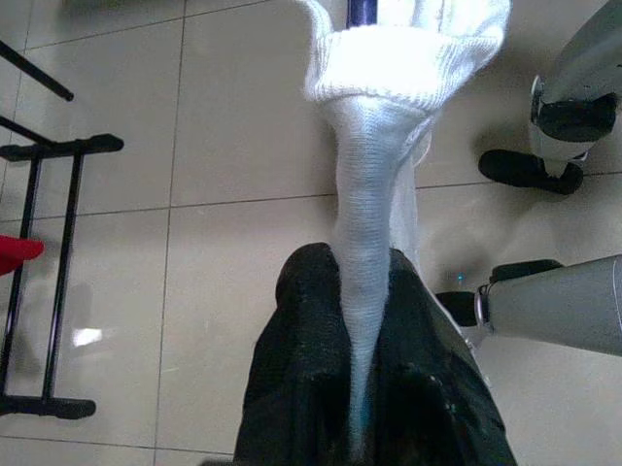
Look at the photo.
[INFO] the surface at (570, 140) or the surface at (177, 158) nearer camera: surface at (570, 140)
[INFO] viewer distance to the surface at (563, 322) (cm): 34.7
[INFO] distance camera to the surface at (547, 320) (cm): 36.8
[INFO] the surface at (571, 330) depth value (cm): 33.8
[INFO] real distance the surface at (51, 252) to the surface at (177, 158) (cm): 41.0
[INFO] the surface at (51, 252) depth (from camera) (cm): 100.9
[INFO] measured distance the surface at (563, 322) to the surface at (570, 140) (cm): 29.2
